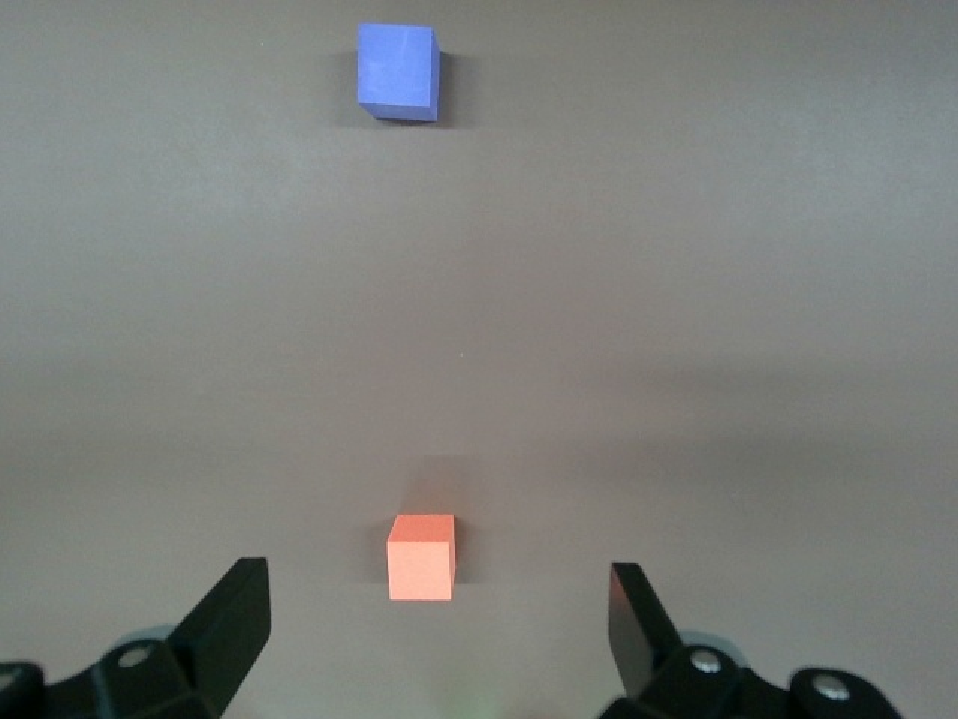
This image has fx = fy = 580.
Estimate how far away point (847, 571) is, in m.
0.610
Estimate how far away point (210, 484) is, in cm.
60.6
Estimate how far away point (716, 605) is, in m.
0.623
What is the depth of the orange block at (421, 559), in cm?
56.6
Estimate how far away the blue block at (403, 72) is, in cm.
47.3
